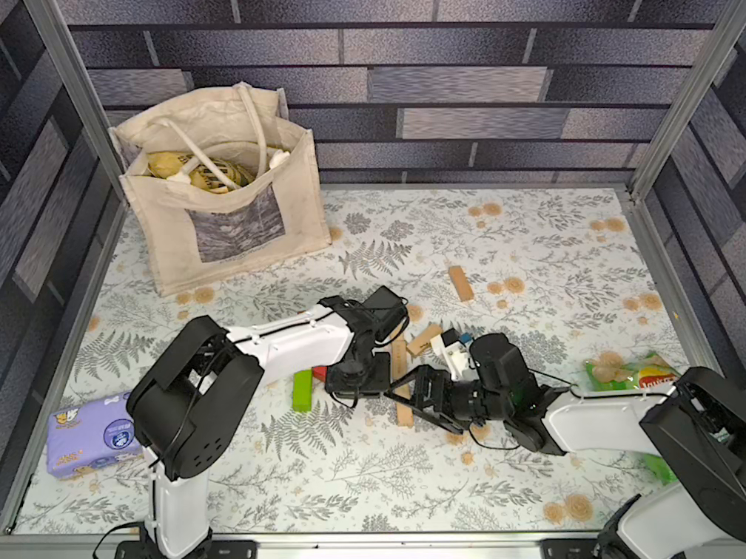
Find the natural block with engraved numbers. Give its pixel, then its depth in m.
(400, 354), 0.961 m
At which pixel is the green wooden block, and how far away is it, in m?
(303, 381), 0.914 m
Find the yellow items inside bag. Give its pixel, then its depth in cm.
(163, 165), 92.3 cm
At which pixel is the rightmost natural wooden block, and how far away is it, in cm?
(460, 281), 107.2 cm
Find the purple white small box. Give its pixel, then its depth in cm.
(80, 438), 82.4 cm
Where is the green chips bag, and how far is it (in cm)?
(607, 371), 88.0 cm
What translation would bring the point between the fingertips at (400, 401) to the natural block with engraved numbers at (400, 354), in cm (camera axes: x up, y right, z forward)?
5.6, 0.9, 9.1
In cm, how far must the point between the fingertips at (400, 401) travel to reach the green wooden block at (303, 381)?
16.9
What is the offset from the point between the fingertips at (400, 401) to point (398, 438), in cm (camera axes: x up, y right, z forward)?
-6.3, -0.2, 0.6
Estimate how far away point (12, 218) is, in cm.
86.5
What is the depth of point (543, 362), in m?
0.962
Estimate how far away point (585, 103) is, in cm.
110.8
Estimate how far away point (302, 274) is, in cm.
108.7
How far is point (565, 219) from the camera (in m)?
1.183
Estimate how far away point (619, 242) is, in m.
1.141
